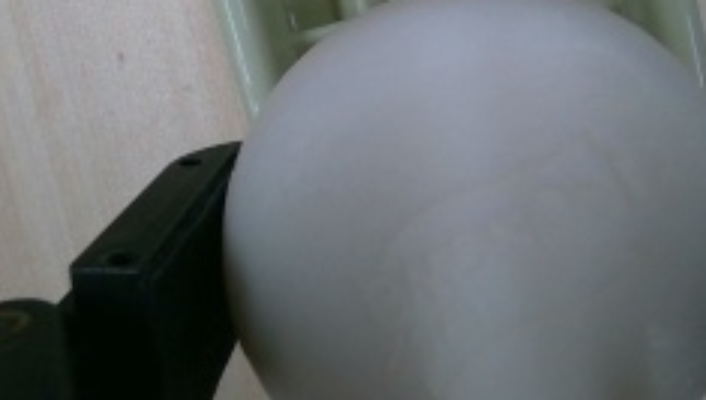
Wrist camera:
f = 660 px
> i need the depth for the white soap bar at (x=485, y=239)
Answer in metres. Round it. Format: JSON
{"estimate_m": 0.06}
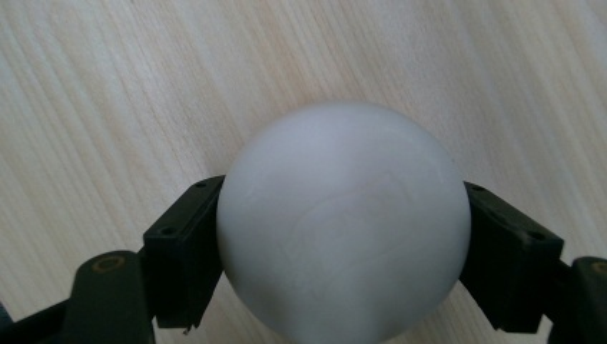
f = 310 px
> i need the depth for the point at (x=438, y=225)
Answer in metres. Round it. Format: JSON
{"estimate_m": 0.07}
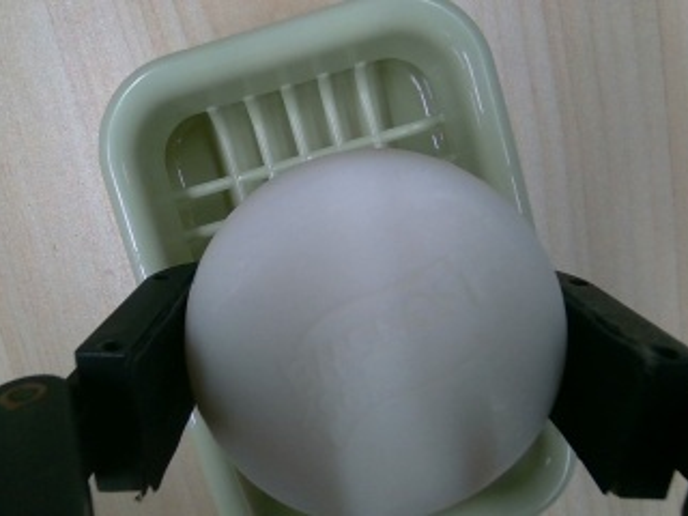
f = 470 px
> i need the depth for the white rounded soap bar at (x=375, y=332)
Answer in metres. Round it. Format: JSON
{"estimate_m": 0.07}
